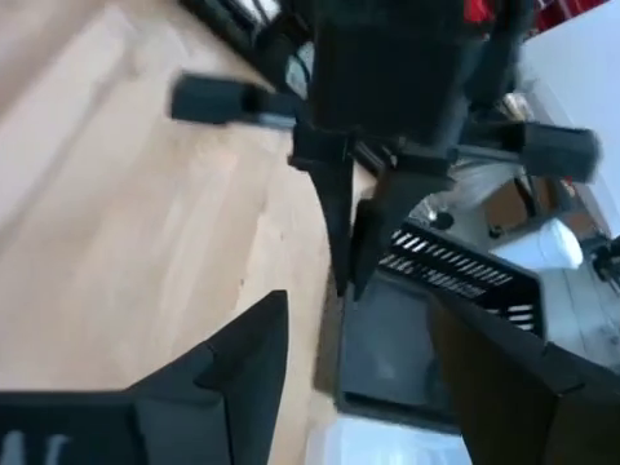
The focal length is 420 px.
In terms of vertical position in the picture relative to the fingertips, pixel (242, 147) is further up.
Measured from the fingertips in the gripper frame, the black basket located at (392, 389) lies 3.5 centimetres right, 12.2 centimetres down and 11.0 centimetres forward.
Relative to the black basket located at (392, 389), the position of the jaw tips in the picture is higher.
